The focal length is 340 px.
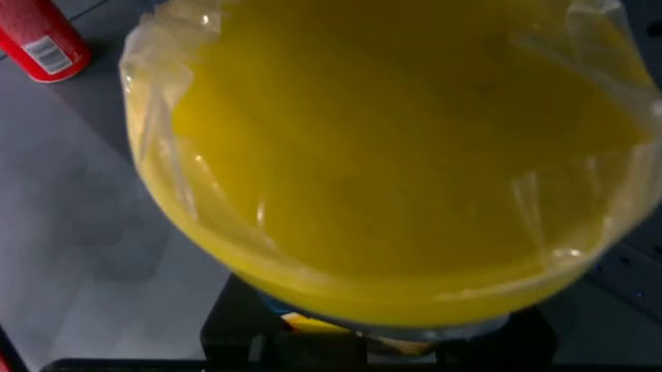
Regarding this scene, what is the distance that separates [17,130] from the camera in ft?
1.046

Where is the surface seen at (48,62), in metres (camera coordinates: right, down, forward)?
(-0.270, -0.121, 0.326)

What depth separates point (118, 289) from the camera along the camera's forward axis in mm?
239

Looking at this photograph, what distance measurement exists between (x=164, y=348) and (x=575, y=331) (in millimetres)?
262

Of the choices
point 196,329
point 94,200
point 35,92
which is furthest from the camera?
point 35,92

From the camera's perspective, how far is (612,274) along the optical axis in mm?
213

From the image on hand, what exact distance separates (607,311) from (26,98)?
527mm

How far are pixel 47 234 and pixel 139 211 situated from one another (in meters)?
0.070

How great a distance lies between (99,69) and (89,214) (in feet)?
0.576

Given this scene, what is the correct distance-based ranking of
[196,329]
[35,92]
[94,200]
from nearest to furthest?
[196,329] < [94,200] < [35,92]

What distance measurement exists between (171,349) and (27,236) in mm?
155

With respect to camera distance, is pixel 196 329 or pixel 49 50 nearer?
pixel 196 329

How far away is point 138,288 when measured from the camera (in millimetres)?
239

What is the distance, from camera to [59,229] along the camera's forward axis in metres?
0.265

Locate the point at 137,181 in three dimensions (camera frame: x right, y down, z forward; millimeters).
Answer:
(-161, -6, 284)

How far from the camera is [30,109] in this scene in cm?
33.2

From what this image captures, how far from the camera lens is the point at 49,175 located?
291 mm

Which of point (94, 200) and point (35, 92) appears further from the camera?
point (35, 92)

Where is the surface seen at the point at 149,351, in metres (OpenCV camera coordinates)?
(-0.115, 0.105, 0.217)

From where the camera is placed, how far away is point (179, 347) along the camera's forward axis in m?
0.219

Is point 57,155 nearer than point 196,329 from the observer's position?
No

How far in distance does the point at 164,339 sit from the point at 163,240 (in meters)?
0.071

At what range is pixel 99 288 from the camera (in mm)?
240
